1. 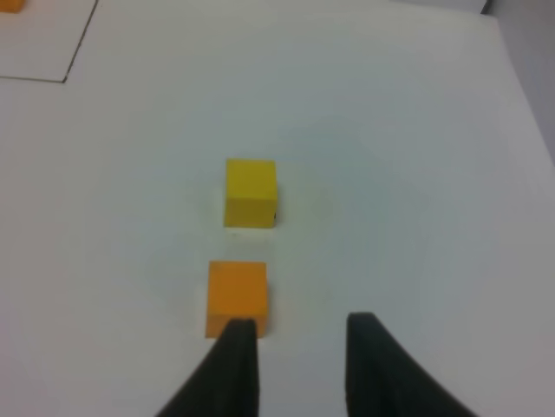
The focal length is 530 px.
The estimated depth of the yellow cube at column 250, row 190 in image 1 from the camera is 40.5 centimeters.
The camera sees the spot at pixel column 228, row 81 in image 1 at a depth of 54.2 centimeters.
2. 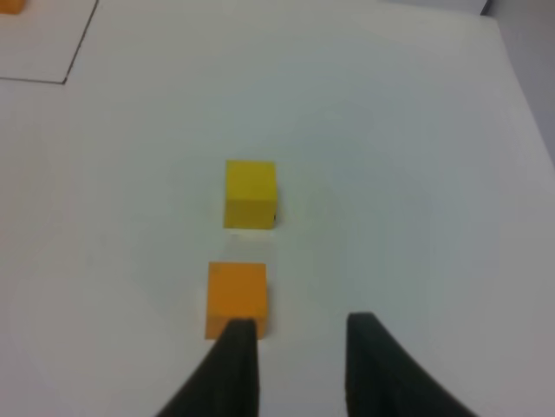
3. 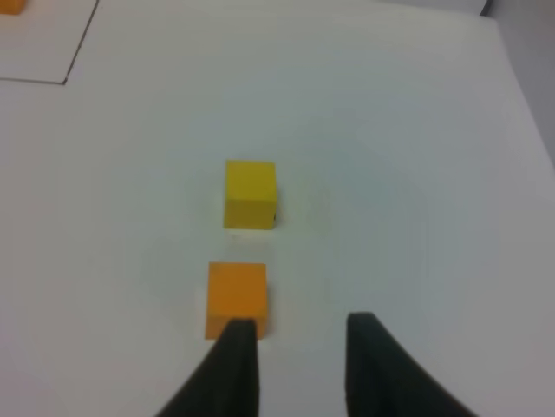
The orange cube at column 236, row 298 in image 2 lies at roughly 35.2 centimeters from the camera.
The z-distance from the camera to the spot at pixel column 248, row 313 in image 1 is 34.8 centimeters.
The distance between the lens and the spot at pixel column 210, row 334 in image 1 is 36.6 centimeters.
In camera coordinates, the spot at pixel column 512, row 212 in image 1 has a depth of 49.1 centimeters.
